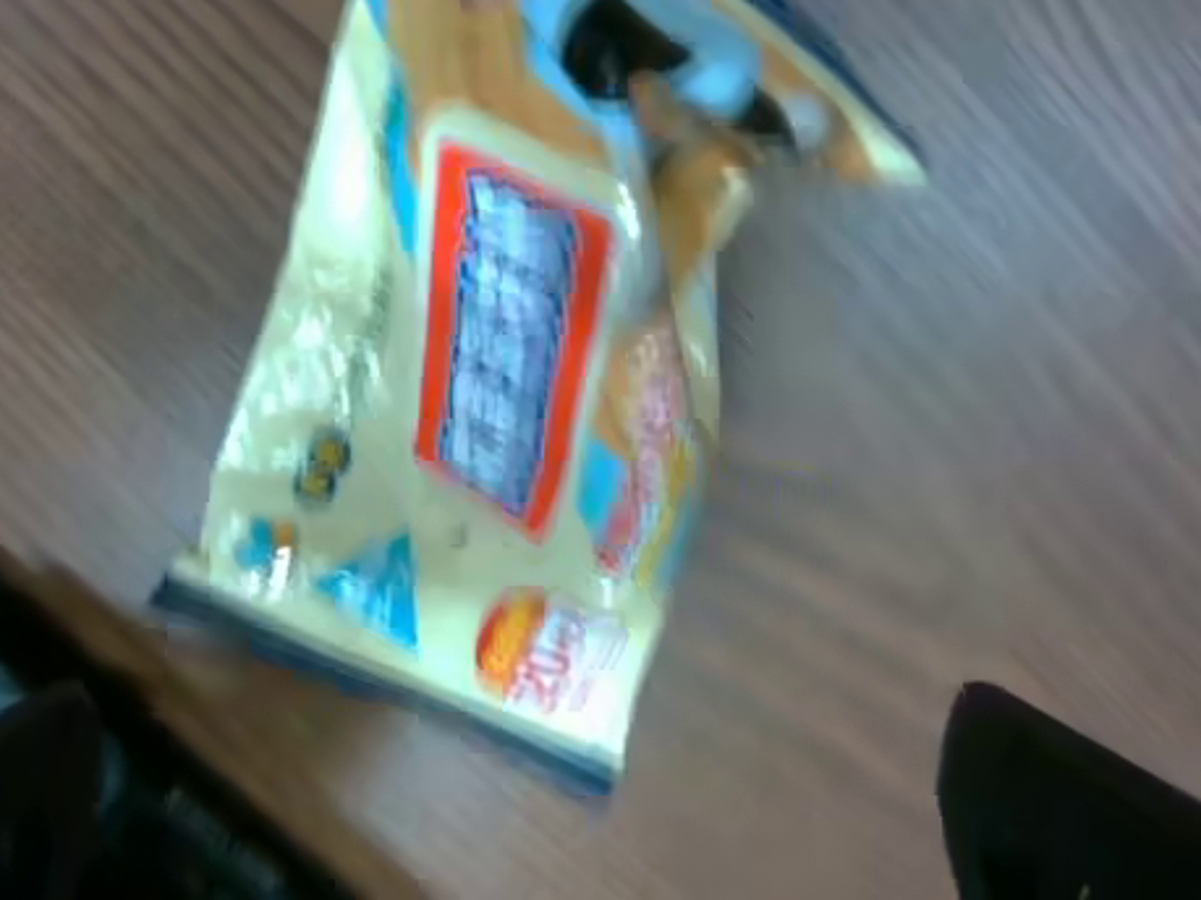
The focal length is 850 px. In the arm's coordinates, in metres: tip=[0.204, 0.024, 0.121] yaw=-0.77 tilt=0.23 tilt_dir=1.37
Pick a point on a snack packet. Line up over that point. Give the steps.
Snack packet: at (503, 380)
Going straight down, the gripper lands at: (558, 472)
Gap right in the picture: about -0.013 m
Gap up in the picture: about 0.019 m
Picture right, in the arm's axes = (cos(yaw), sin(yaw)) = (cos(-0.77), sin(-0.77)) = (0.718, -0.696)
Picture up, in the arm's axes = (-sin(yaw), cos(yaw)) = (0.696, 0.718)
Move = gap right * picture right + gap up * picture up = -0.013 * (0.718, -0.696) + 0.019 * (0.696, 0.718) = (0.004, 0.023) m
New position = tip + move = (0.204, 0.024) + (0.004, 0.023) = (0.208, 0.047) m
Length of the move = sqrt(0.004^2 + 0.023^2) = 0.023 m
Lined up before moving (within 0.02 m)? 0.023 >= 0.02, so no
